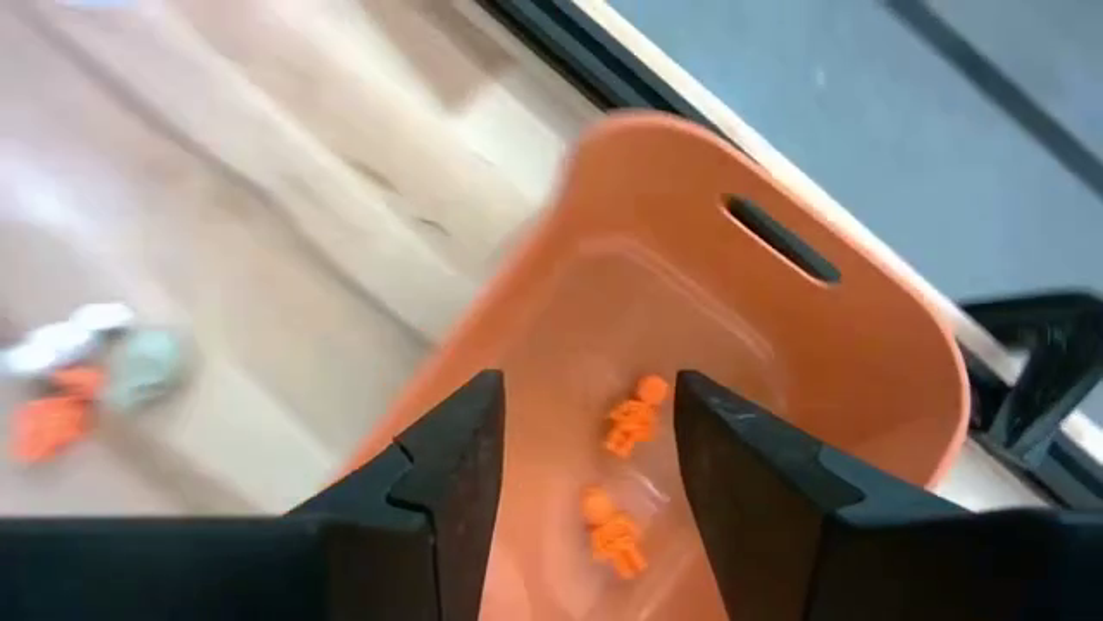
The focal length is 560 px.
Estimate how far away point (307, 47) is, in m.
0.242
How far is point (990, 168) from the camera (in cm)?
102.2
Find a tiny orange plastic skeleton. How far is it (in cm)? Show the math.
Location: (614, 532)
Edges: (604, 492), (624, 578)
Apparent size = sqrt((624 - 604)^2 + (578 - 492)^2) = 88 px
Physical size: about 3.3 cm
Distance = focal length * physical size / apparent size = 560 * 3.3 / 88 = 21.0 cm
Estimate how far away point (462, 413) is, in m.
0.084
